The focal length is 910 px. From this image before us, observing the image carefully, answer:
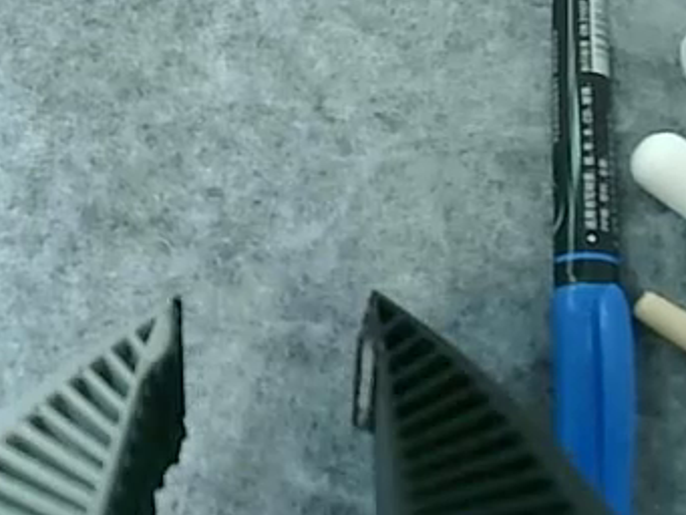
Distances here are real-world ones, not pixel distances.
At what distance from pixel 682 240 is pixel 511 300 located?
0.033 m

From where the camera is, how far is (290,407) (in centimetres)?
16.3

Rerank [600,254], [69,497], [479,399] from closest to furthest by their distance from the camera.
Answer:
[69,497] → [479,399] → [600,254]

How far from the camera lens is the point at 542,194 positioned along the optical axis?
17.2 centimetres

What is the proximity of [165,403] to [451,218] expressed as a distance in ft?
0.244

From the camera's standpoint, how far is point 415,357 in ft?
0.406

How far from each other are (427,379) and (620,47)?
93mm

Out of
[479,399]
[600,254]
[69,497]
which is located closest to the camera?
[69,497]

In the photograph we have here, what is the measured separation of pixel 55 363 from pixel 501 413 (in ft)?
0.290

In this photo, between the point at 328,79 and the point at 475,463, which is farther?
the point at 328,79

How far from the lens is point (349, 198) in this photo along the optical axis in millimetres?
171

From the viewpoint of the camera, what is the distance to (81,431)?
0.326 feet

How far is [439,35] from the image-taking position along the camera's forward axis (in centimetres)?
18.0

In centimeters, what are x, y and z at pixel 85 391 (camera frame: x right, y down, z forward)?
(-3.0, 1.6, 10.6)

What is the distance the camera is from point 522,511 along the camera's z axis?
0.097 m

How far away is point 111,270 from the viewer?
16.9cm

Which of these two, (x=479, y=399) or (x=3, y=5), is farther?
(x=3, y=5)

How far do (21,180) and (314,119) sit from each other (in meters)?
0.059

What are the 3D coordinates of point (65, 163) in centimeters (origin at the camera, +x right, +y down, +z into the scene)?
(-5.5, -1.8, 17.5)

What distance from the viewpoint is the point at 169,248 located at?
0.170 m

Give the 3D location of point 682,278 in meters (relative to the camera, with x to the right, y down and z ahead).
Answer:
(0.060, 0.004, 0.167)

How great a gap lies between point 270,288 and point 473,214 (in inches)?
1.58
